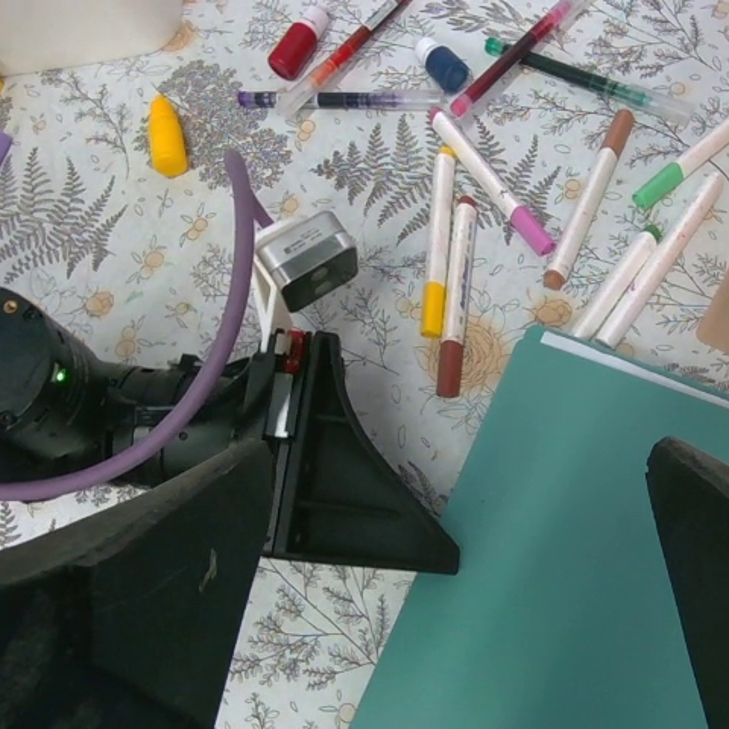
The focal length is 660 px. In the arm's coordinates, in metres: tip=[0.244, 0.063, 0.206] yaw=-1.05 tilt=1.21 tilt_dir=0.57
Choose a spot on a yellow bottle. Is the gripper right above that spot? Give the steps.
Yellow bottle: pixel (169, 158)
Where the gripper would land: (514, 527)
Gap right in the image: about -0.219 m
Gap up in the image: about 0.239 m
Image right, in the arm's axes = (cos(yaw), sin(yaw)) = (cos(-1.05), sin(-1.05)) = (0.498, -0.867)
Image up, in the arm's axes = (-sin(yaw), cos(yaw)) = (0.867, 0.498)
Move = gap right * image right + gap up * image up = -0.219 * (0.498, -0.867) + 0.239 * (0.867, 0.498) = (0.098, 0.309) m
Target = tip + move = (0.244, 0.063) + (0.098, 0.309) = (0.342, 0.372) m
Length of the move = sqrt(0.098^2 + 0.309^2) = 0.324 m
Lined up (within 0.02 m)? 0.324 >= 0.02, so no
